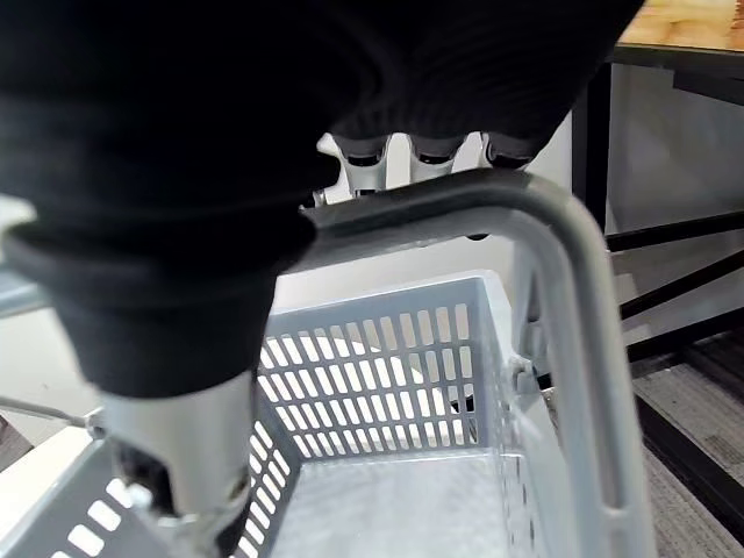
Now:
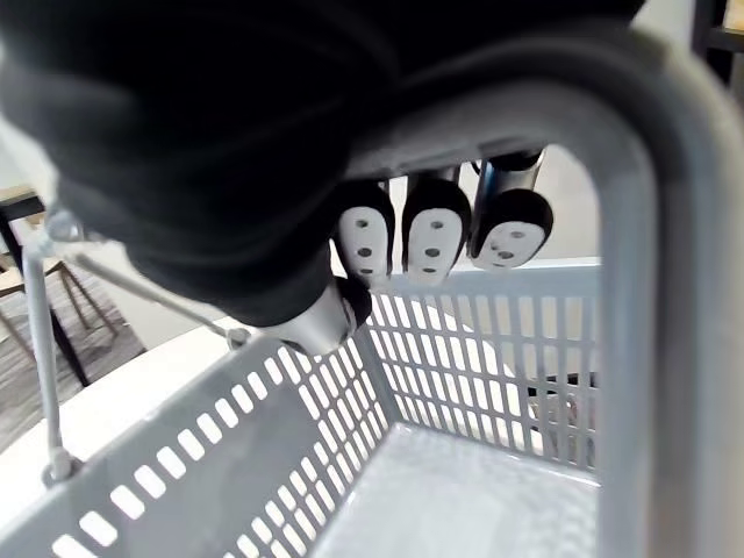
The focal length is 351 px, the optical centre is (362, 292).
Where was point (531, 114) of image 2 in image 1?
moved
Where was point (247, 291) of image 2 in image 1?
on the gripper
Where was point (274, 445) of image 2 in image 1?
out of view
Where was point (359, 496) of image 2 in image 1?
out of view
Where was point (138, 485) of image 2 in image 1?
out of view
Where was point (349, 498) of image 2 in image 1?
out of view
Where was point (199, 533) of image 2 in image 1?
out of view
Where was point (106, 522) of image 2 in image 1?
out of view
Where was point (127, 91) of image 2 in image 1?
on the gripper
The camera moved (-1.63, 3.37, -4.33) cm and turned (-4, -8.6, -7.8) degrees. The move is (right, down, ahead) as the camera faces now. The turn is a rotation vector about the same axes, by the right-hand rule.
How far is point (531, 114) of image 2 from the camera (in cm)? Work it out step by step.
In image 1: it moved, so can't triangulate
Depth by eye: about 5.0 cm
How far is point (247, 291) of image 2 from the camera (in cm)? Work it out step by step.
In image 1: it moves with the camera, so can't triangulate
Depth by eye: about 7.1 cm
